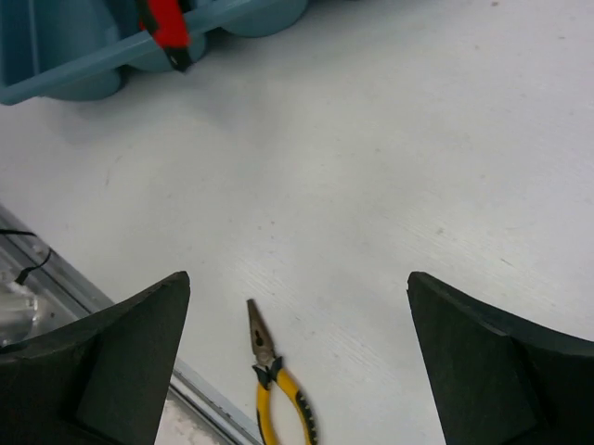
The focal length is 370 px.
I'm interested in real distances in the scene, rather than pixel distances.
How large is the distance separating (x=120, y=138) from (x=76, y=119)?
82 millimetres

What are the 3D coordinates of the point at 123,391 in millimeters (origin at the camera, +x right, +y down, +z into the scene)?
(-47, 44, 95)

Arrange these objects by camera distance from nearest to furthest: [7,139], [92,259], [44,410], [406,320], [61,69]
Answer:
[44,410], [406,320], [61,69], [92,259], [7,139]

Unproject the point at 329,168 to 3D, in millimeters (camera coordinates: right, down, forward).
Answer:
(30, -60, 384)

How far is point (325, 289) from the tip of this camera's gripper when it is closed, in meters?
0.228

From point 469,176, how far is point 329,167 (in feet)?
0.447

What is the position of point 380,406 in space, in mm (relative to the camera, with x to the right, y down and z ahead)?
(75, 173, 344)

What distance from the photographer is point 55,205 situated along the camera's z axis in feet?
1.569

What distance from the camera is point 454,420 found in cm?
10.6

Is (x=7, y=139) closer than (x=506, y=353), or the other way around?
(x=506, y=353)

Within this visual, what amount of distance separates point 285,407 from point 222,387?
7.3cm

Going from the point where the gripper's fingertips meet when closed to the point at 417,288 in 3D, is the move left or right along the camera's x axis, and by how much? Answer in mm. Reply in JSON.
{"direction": "right", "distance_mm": 46}

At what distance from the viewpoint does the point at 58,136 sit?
19.32 inches

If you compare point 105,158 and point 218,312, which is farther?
point 105,158

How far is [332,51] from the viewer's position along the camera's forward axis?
398 millimetres

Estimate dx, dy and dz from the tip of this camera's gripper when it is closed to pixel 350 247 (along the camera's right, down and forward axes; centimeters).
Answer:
(5.1, -0.1, 22.1)

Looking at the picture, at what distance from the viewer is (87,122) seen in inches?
18.86

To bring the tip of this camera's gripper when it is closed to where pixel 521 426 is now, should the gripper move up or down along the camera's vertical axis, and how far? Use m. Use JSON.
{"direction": "down", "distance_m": 0.018}

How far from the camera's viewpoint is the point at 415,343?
0.343 meters

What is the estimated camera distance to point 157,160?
443 millimetres

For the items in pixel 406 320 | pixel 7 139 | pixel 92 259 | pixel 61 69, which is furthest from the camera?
pixel 7 139

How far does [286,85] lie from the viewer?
40.9cm

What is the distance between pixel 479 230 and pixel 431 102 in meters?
0.135

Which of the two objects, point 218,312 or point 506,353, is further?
point 218,312

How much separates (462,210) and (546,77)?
147 mm

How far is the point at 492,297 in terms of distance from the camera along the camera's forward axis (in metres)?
0.330

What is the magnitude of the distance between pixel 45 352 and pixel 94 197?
449 millimetres
